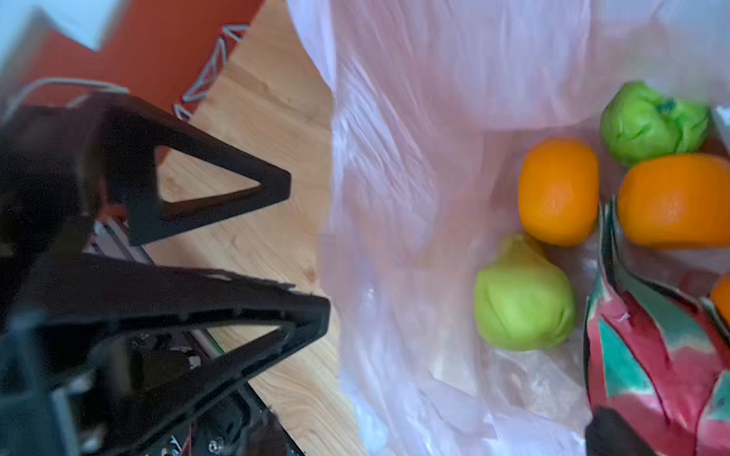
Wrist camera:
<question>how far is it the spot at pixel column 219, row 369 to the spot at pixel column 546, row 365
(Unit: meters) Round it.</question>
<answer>0.23m</answer>
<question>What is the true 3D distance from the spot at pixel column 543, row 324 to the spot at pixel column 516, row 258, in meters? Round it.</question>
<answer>0.05m</answer>
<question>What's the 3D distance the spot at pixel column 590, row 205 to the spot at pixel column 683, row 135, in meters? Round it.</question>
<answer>0.07m</answer>
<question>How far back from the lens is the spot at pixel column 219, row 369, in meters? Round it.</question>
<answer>0.17m</answer>
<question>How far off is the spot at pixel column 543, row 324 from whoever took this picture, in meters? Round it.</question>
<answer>0.26m</answer>
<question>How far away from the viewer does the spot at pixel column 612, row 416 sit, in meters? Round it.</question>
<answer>0.08m</answer>
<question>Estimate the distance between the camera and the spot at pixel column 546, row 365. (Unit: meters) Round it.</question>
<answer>0.29m</answer>
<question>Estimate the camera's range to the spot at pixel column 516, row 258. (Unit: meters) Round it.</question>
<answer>0.28m</answer>
